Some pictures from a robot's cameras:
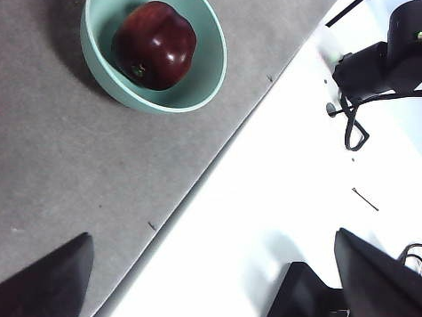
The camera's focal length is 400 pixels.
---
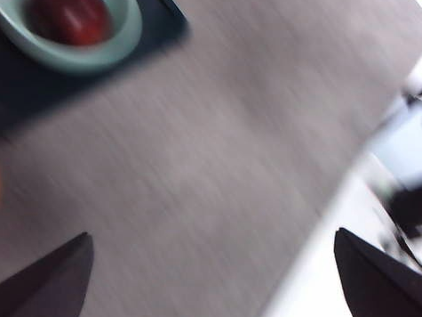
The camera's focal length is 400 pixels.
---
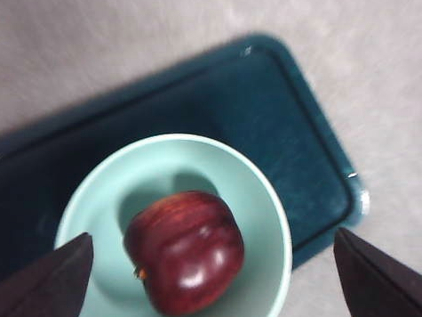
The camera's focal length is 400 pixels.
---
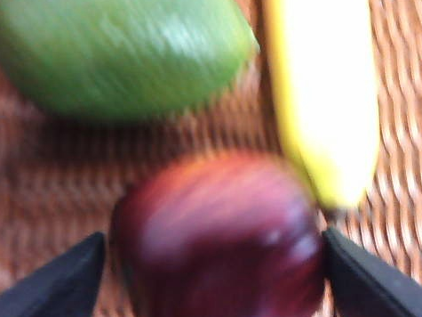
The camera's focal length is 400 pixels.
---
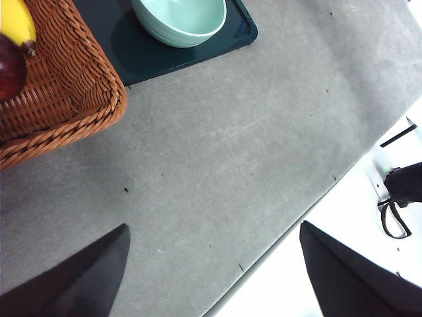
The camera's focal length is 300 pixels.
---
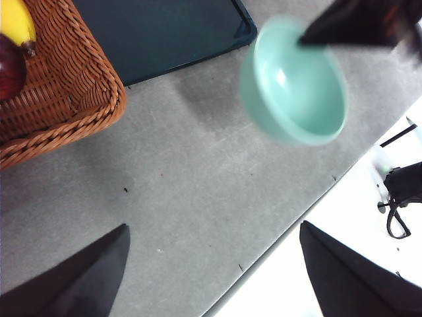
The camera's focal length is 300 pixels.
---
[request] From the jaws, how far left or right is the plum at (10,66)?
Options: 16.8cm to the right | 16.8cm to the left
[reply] 16.8cm to the left
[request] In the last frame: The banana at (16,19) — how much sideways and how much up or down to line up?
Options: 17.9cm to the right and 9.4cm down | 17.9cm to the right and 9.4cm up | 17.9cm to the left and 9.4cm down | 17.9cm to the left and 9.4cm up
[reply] 17.9cm to the left and 9.4cm up
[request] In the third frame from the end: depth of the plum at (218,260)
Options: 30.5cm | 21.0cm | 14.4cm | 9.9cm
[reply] 9.9cm
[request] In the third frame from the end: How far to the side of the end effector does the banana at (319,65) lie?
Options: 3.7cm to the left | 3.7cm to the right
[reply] 3.7cm to the right
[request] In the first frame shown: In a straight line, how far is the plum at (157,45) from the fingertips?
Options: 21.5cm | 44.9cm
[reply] 21.5cm
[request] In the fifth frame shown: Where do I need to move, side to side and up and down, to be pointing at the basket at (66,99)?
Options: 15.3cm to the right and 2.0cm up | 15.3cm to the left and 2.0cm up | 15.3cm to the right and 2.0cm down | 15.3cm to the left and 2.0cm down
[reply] 15.3cm to the left and 2.0cm up
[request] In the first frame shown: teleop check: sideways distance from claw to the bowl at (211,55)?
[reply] 0.5cm to the left.
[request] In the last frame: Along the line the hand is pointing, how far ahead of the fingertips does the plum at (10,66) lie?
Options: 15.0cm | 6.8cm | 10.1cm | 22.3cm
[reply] 15.0cm
